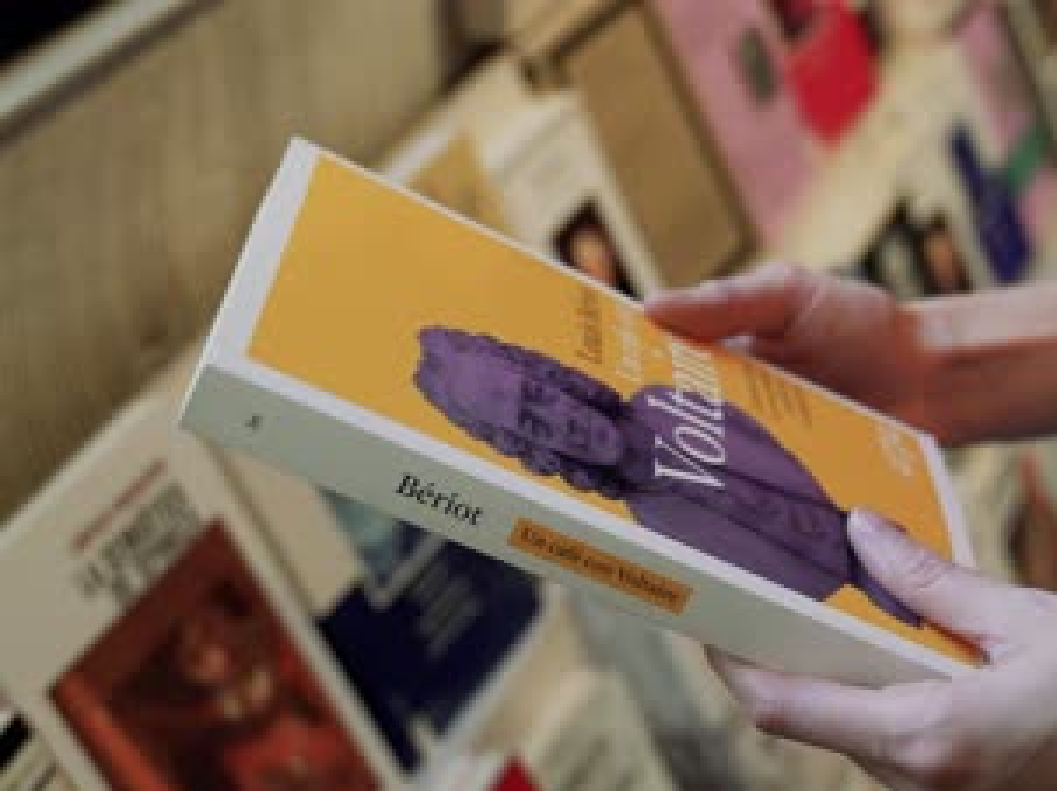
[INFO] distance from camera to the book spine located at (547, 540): 63.8 centimetres
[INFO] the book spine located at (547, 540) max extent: 19.5 centimetres
